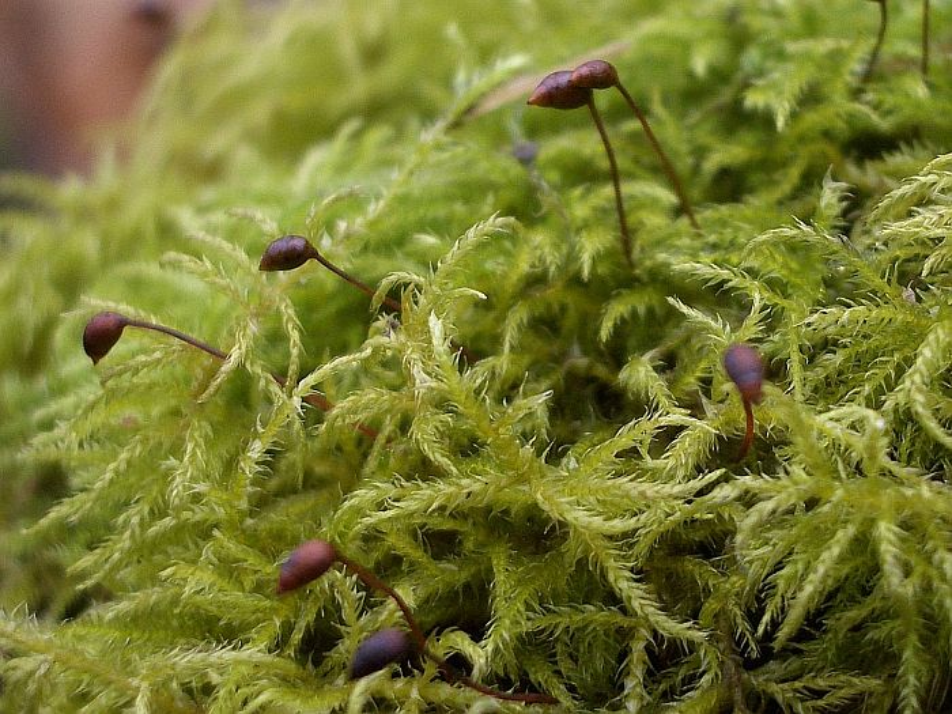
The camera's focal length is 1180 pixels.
<question>How far is the slender red stalk at (116, 324) located from the moss stem at (614, 181)?</question>
<answer>About 19 millimeters.</answer>
<question>At what distance from the camera does the brown spore capsule at (559, 93) appear?</question>
<answer>43 millimeters or so.</answer>
<question>In three-dimensional space, how far apart are the dark purple capsule at (380, 652) and the brown spore capsule at (559, 93)?</question>
<answer>Straight line: 21 millimeters.</answer>
